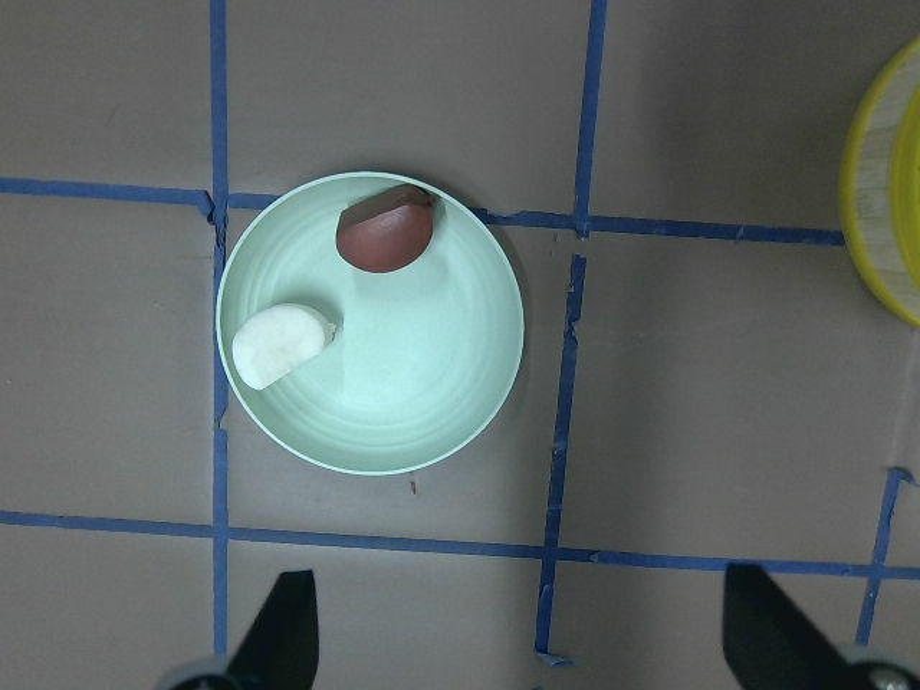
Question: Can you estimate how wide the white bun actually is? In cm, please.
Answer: Best guess: 4.1 cm.

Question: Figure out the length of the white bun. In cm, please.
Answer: Around 6.2 cm, longest side.

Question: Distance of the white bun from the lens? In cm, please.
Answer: I'd say 41.3 cm.

